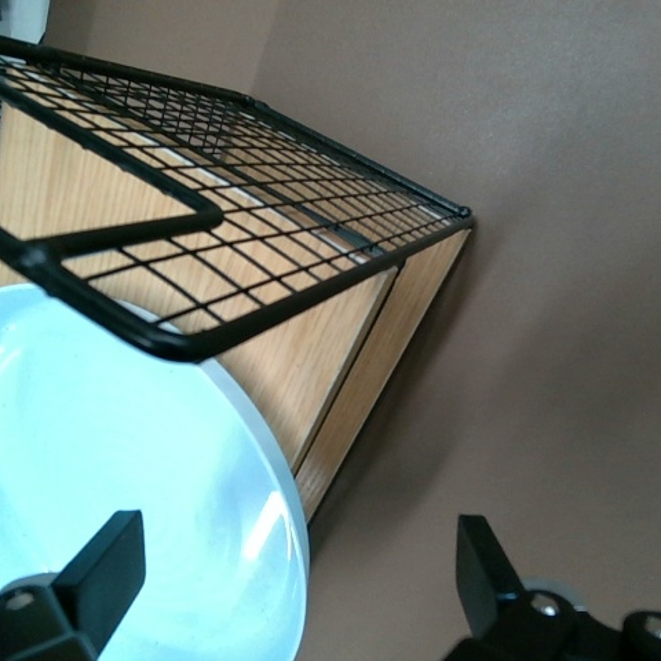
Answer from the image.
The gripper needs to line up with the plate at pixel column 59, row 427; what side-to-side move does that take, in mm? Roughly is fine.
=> Just about 106 millimetres to the left.
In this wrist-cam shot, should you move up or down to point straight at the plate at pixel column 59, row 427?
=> Move up in the image.
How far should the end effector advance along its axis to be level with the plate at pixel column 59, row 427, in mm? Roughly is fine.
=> It's 61 millimetres.
